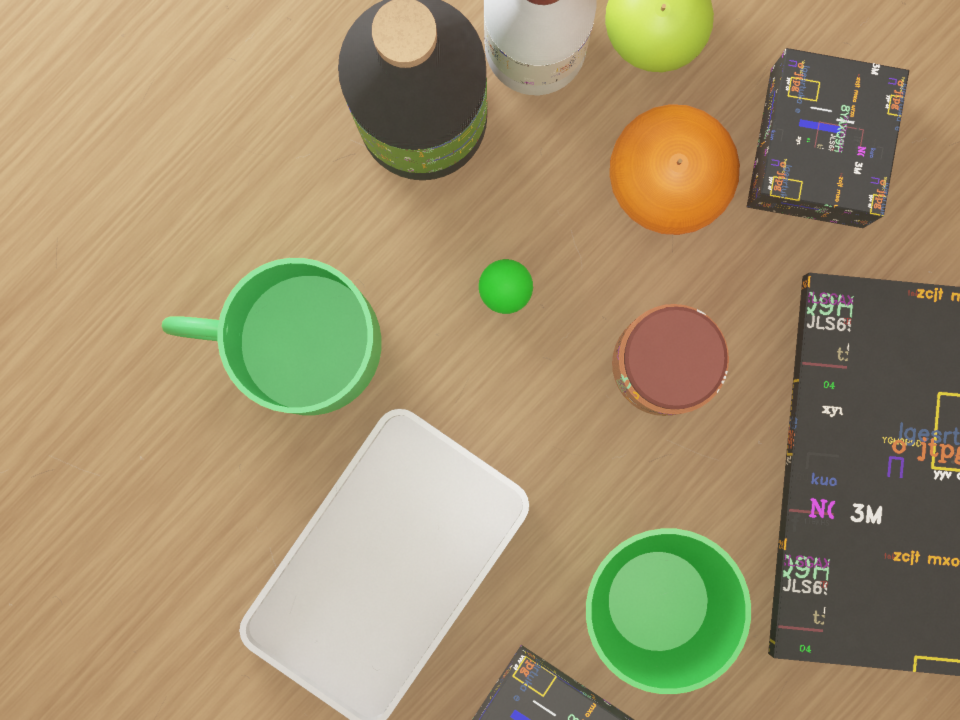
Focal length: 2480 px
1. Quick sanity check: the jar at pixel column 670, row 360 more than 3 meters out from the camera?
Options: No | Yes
No
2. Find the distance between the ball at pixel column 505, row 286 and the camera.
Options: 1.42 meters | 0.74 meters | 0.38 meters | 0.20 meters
1.42 meters
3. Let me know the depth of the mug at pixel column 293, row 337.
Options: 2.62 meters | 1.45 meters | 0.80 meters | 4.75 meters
1.45 meters
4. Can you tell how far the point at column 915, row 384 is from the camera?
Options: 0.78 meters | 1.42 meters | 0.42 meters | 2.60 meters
1.42 meters
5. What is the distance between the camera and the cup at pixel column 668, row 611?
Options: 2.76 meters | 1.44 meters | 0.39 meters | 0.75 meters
1.44 meters
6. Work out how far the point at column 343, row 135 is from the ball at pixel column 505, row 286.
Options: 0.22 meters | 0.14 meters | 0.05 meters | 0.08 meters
0.14 meters
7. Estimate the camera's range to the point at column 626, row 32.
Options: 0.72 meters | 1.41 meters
1.41 meters
